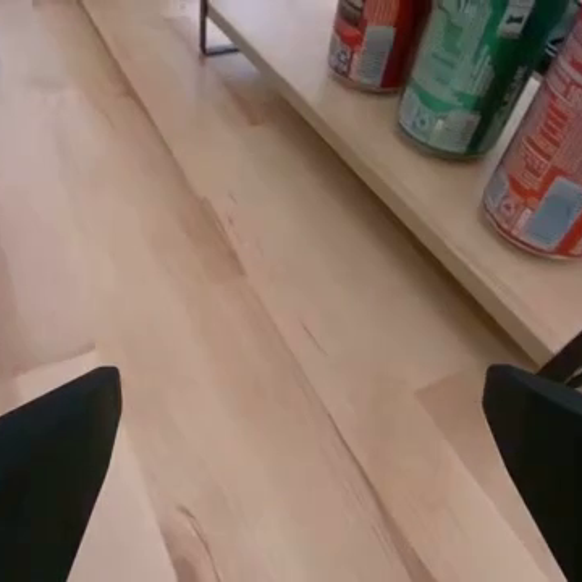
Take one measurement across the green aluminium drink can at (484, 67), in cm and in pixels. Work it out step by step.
Real size: about 5.9 cm
Endpoints: (424, 37), (522, 87)
Size in the image = sqrt((522 - 424)^2 + (87 - 37)^2) = 110 px
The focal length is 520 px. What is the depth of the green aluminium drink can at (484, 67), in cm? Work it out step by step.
Distance from the camera = focal length * real size / size in the image = 520 * 5.9 / 110 = 27.9 cm
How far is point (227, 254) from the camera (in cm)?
31.7
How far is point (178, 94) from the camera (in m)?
0.428
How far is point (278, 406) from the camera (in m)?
0.254
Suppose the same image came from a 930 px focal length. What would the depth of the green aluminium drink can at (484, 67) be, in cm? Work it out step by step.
Distance from the camera = focal length * real size / size in the image = 930 * 5.9 / 110 = 49.9 cm
